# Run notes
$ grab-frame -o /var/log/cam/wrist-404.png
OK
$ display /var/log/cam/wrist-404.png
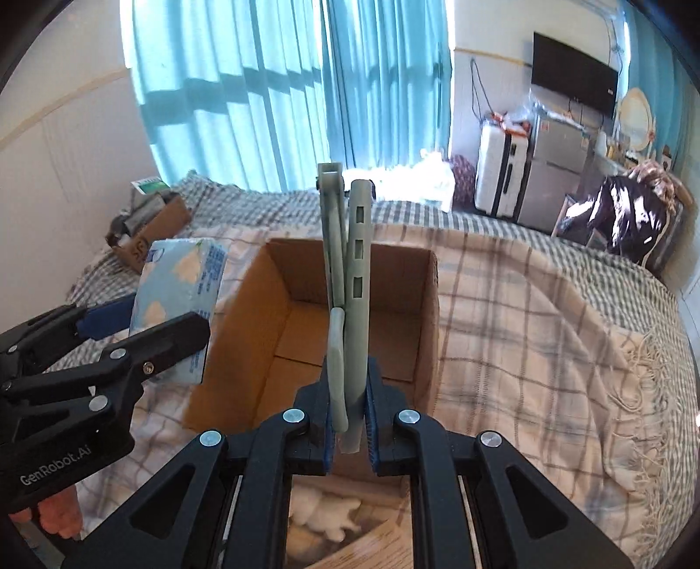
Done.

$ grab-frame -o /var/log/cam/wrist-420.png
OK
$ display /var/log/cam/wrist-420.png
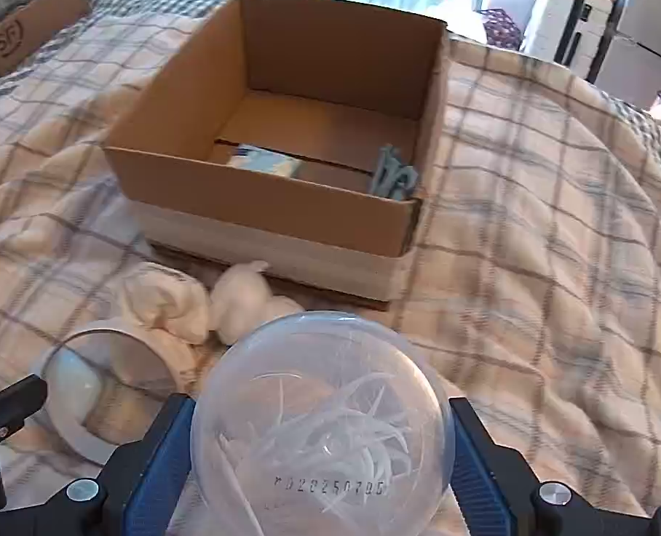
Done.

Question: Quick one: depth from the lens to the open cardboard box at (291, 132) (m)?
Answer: 0.387 m

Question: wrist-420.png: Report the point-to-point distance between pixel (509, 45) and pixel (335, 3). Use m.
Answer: 1.736 m

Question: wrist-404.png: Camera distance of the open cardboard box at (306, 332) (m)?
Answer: 0.336 m

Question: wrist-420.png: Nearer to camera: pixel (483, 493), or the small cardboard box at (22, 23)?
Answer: pixel (483, 493)

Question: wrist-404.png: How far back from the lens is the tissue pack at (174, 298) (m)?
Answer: 0.108 m

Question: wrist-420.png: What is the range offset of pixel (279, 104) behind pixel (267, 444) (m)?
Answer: 0.320 m

